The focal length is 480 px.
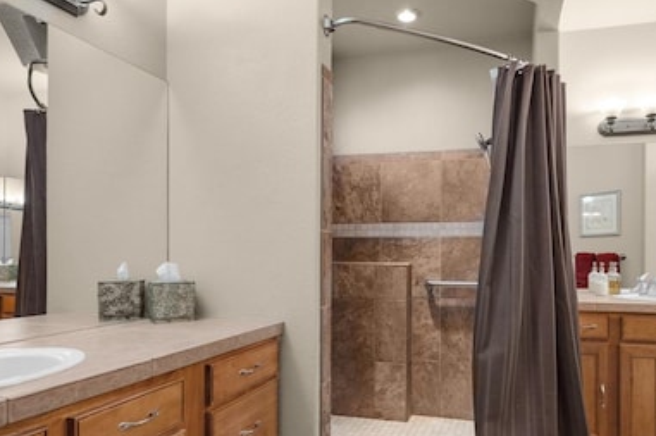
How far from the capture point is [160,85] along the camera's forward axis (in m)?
2.14

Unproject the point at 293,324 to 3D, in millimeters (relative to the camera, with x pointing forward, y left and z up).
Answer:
(1846, 120, -416)

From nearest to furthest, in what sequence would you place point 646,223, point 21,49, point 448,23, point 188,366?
point 188,366 < point 21,49 < point 646,223 < point 448,23

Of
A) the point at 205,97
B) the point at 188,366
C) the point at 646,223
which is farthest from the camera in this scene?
the point at 646,223

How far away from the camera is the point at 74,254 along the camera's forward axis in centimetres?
183

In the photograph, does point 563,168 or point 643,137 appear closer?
point 563,168

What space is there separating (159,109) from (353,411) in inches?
90.3

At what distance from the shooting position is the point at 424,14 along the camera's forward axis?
123 inches

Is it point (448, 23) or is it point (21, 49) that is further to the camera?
point (448, 23)

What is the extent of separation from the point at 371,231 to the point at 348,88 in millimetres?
1106

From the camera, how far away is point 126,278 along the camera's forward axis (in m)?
1.96

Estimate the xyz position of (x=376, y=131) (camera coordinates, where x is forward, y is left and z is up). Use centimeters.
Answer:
(360, -38, 63)

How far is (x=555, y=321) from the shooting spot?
1929 millimetres

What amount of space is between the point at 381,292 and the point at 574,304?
150cm

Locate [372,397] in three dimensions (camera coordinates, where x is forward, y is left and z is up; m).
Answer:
(3.23, -0.32, -1.26)

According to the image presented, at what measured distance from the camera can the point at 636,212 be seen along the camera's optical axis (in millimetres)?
2721

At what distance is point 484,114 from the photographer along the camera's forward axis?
3.32 meters

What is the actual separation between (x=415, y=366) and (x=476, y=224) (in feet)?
3.57

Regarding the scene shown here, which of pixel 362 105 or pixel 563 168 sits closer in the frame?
pixel 563 168

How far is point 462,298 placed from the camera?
3.19 m

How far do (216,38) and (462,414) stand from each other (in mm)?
2682

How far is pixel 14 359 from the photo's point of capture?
1.31m

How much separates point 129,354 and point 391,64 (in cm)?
293
